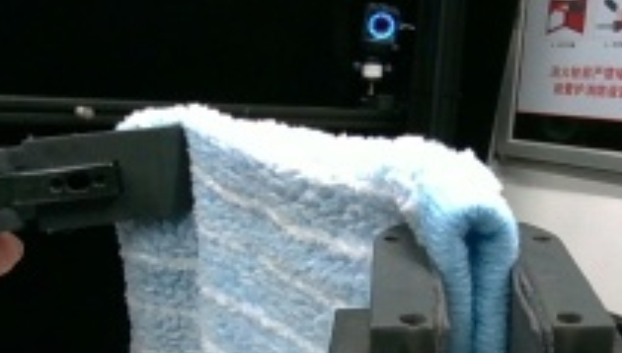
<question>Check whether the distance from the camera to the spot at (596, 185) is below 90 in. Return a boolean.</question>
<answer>true</answer>
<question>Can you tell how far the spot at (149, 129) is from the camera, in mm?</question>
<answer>about 179 mm</answer>
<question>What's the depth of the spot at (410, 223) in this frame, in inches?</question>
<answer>about 4.2 in</answer>
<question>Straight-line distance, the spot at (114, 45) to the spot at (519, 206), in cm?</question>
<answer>about 96.6 cm</answer>
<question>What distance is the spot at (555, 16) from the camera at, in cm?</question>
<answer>about 140.5 cm</answer>
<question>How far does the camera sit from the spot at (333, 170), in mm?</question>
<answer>about 135 mm</answer>
